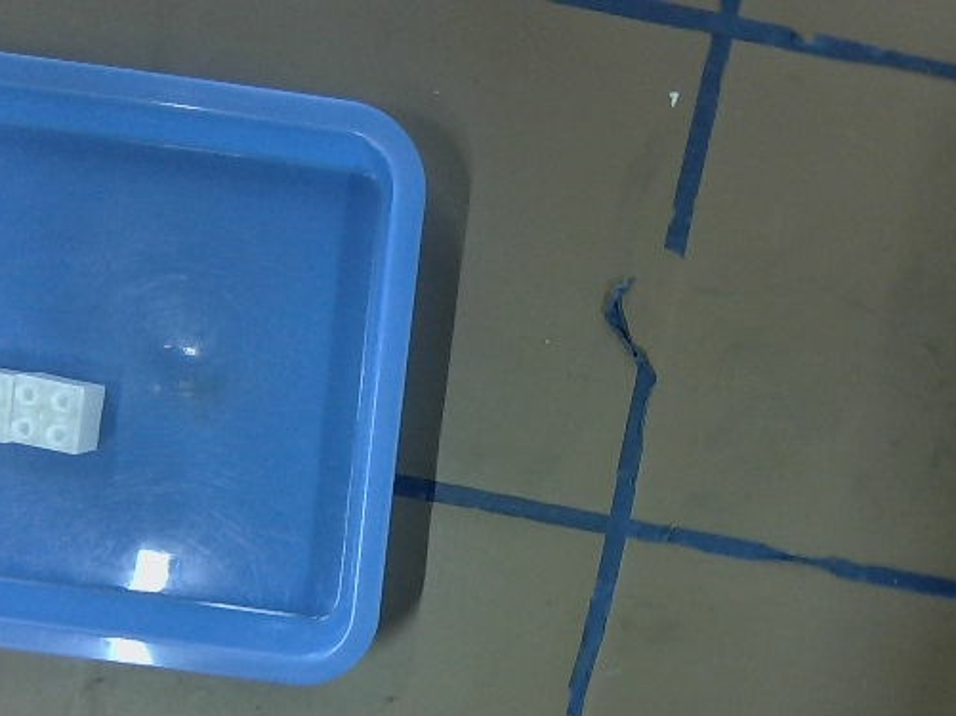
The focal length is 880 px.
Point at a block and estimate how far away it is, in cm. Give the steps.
Pixel: (58, 411)
Edge pixels: (50, 449), (60, 379)
Size in pixels = sqrt((60 - 50)**2 + (449 - 379)**2) = 71 px
Real size ~ 3.3 cm
Distance = focal length * real size / size in pixels = 880 * 3.3 / 71 = 40.9 cm
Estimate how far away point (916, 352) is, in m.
0.423
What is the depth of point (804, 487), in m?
0.431
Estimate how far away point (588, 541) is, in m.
0.435
